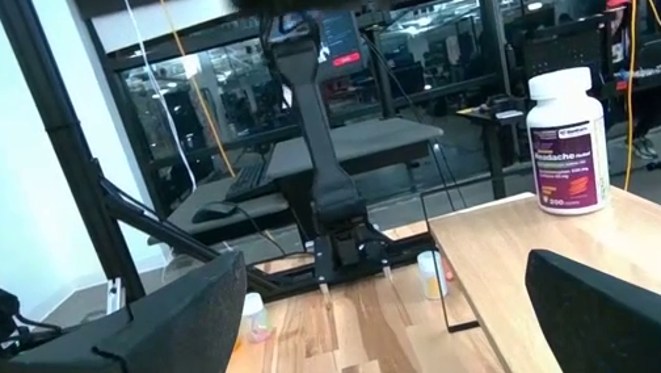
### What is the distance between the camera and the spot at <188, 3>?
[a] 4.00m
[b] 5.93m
[a]

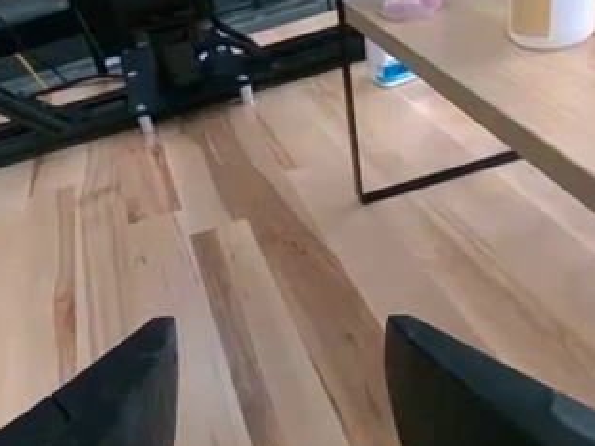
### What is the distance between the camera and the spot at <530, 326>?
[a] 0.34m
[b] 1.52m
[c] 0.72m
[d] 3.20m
[a]

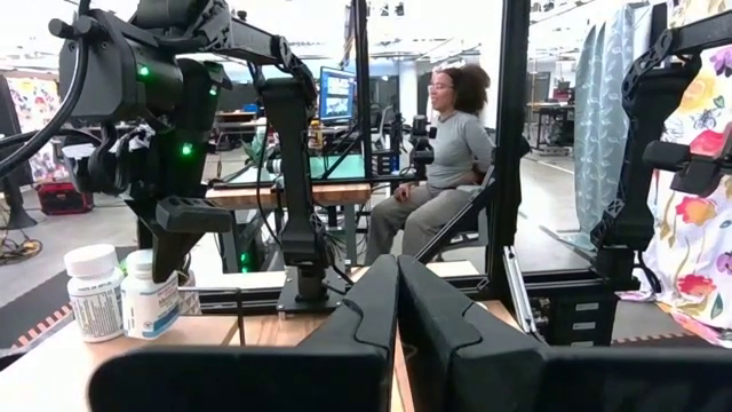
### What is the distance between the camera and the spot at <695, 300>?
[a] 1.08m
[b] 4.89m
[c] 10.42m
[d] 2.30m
[d]

